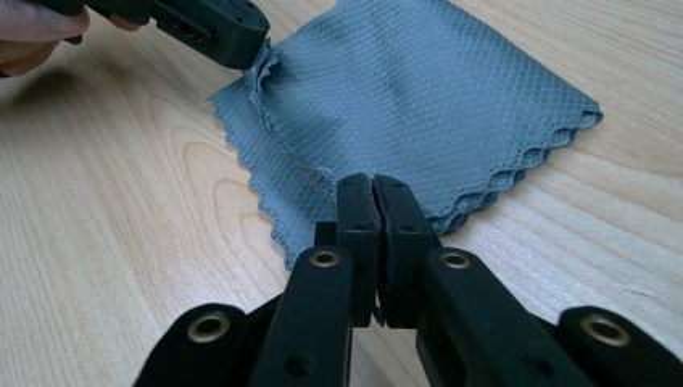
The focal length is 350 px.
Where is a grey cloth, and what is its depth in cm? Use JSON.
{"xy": [397, 92], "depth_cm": 13.4}
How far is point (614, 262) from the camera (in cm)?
10.7
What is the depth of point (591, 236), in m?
0.112
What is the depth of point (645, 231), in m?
0.110
